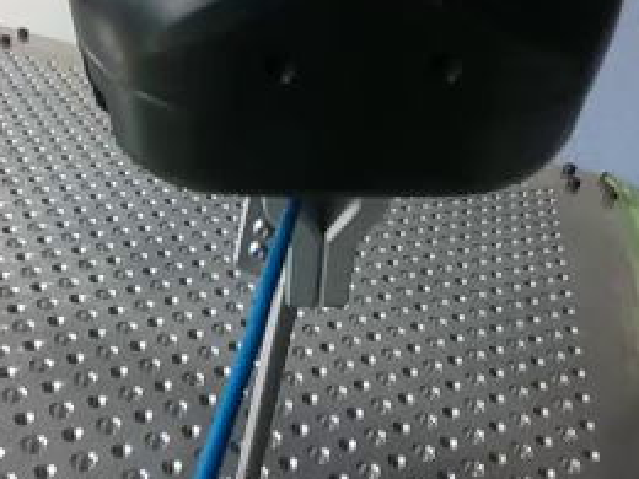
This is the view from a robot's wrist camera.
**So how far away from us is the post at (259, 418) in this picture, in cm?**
around 23.3 centimetres

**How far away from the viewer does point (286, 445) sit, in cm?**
around 29.0 centimetres

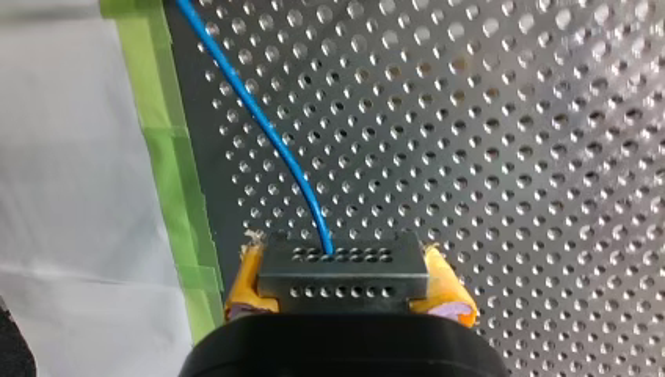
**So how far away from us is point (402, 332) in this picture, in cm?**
around 8.0 centimetres

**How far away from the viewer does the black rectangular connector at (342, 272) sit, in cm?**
around 11.2 centimetres

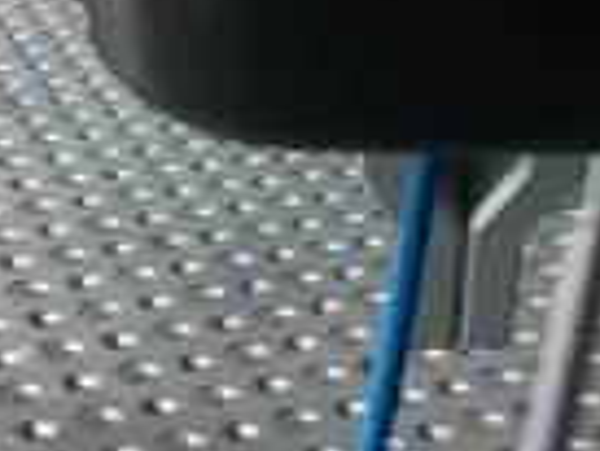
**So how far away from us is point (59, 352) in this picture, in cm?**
around 32.1 centimetres

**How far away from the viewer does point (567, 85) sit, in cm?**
around 8.5 centimetres

